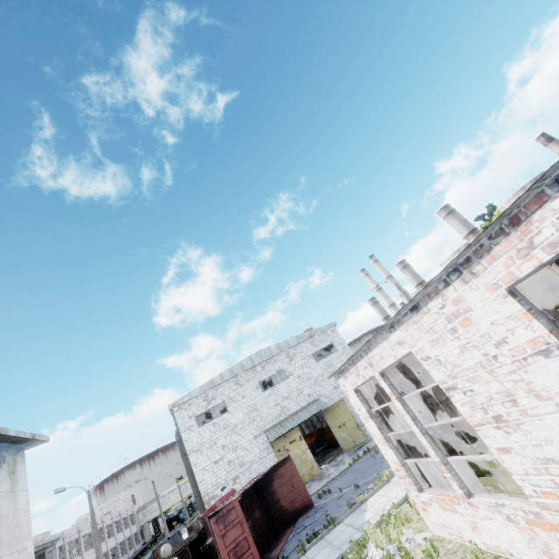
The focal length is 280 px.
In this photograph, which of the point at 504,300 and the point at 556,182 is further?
the point at 504,300

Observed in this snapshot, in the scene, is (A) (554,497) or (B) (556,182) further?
(A) (554,497)

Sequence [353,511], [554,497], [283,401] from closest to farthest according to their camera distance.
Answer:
[554,497] < [353,511] < [283,401]

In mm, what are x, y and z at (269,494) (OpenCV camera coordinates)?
(-620, 13288, 17250)

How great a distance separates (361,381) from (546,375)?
16.7 feet

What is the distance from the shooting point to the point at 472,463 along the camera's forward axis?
7.49 m

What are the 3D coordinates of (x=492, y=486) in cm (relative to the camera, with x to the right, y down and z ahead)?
(535, 522, 703)

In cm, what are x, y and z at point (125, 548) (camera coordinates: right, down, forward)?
(-2885, 5027, 5231)

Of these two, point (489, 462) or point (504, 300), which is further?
point (489, 462)

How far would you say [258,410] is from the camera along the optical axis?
26.2 metres

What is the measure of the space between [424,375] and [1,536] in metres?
12.9

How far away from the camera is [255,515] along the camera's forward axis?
51.1ft

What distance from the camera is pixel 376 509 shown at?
38.4 feet

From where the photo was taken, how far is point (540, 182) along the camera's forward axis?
3.23 metres

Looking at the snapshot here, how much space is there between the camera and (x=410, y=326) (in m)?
6.02

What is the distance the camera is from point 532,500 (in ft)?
16.1

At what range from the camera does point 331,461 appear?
25.1 meters

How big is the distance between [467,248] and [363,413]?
6.98 meters

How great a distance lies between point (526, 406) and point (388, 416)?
18.3 feet

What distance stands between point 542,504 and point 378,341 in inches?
150

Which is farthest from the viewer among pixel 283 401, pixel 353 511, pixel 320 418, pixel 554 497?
pixel 320 418

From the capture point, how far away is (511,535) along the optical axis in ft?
18.3

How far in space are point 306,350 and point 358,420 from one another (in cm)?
823
